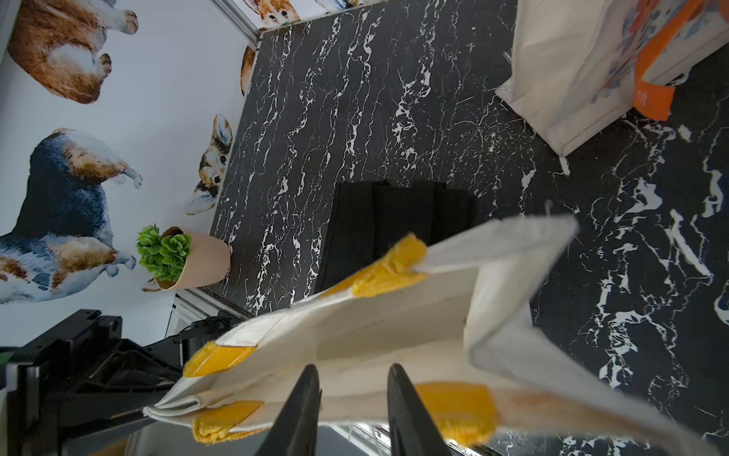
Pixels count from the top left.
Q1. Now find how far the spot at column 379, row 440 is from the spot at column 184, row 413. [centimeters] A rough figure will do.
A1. About 35 cm.

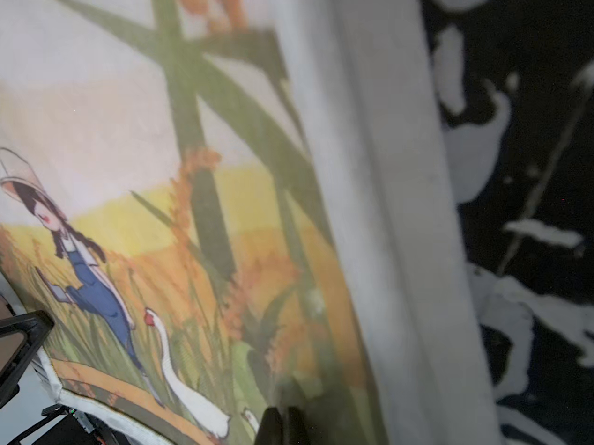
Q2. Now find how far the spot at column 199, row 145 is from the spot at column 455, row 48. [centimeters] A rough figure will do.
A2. About 5 cm.

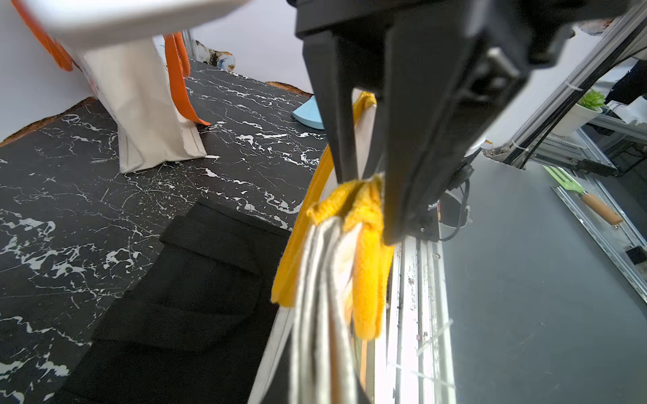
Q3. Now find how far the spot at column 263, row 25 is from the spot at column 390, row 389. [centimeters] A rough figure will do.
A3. About 82 cm.

